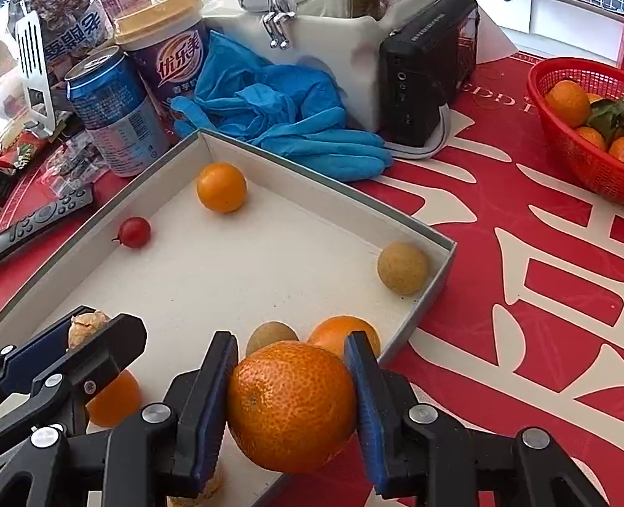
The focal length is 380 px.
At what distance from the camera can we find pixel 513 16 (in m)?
1.134

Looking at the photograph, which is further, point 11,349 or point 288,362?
point 11,349

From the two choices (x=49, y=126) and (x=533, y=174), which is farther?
(x=49, y=126)

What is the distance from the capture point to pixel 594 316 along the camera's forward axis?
0.172 m

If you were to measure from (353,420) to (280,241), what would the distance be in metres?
0.157

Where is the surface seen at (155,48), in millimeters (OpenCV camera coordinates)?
(-124, -165, 254)

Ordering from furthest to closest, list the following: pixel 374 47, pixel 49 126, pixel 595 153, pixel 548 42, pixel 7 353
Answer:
pixel 548 42, pixel 49 126, pixel 374 47, pixel 595 153, pixel 7 353

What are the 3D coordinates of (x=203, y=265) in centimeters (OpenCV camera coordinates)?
(-6.8, 0.8, 23.4)

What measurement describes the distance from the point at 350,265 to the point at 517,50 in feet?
1.209

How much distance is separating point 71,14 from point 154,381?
0.424 metres

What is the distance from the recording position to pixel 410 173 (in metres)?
0.261

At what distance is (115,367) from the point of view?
0.121m

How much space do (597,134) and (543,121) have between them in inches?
1.79

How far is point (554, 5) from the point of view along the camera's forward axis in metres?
0.983

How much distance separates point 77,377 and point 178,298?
116 mm

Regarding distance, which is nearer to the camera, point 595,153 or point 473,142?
point 595,153

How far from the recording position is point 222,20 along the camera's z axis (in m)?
0.273

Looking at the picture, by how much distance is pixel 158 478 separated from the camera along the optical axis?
0.200ft

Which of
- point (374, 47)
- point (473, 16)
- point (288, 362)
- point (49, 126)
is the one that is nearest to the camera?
point (288, 362)

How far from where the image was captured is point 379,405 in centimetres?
8.1

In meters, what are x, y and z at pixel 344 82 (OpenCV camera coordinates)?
(0.025, -0.124, 0.255)

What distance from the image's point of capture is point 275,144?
0.848 ft

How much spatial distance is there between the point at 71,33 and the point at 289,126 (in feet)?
1.096
